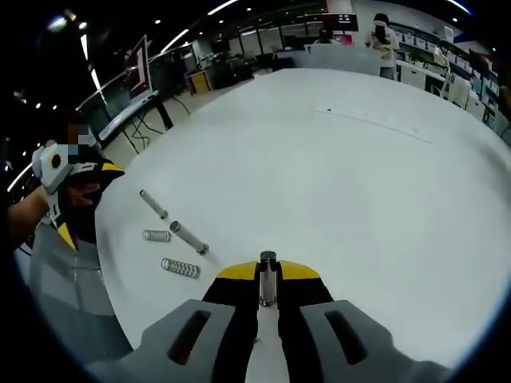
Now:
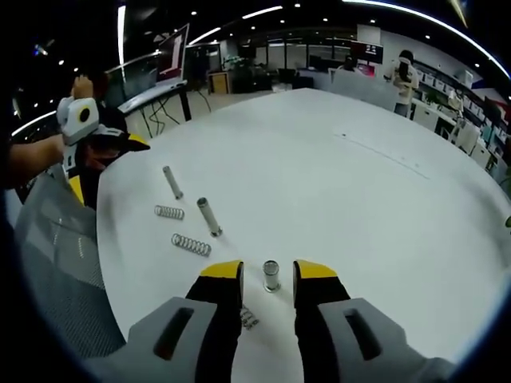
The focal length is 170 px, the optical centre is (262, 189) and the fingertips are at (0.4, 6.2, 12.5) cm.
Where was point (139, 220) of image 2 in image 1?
[133, 247]
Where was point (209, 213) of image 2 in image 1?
[187, 235]
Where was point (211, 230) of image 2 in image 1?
[196, 250]
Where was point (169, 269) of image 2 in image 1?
[165, 294]
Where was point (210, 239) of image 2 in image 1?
[197, 259]
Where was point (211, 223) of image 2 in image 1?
[194, 244]
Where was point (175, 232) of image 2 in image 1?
[164, 256]
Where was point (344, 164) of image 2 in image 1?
[335, 143]
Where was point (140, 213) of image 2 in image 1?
[133, 239]
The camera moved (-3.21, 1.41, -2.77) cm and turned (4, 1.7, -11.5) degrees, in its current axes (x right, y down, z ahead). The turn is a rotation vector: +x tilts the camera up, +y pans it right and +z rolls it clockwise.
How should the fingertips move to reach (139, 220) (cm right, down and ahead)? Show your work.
Same point in image 1: (133, 247)
Lens distortion: too large to triangulate
Depth by eye ≈ 22.2 cm
Right of the camera ≈ -20.2 cm
Down from the camera ≈ 5.2 cm
From the fingertips = (right, down, depth) - fingertips = (-20.2, 5.2, 22.2) - (0.4, 6.2, 12.5) = (-20.6, -1.0, 9.7) cm
Between the fingers? no
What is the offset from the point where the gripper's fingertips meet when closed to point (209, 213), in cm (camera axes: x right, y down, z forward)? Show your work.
Same point in image 1: (187, 235)
Lens distortion: too large to triangulate
Depth by eye ≈ 17.5 cm
Right of the camera ≈ -5.7 cm
Down from the camera ≈ 2.6 cm
From the fingertips = (right, down, depth) - fingertips = (-5.7, 2.6, 17.5) - (0.4, 6.2, 12.5) = (-6.1, -3.6, 5.0) cm
Between the fingers? no
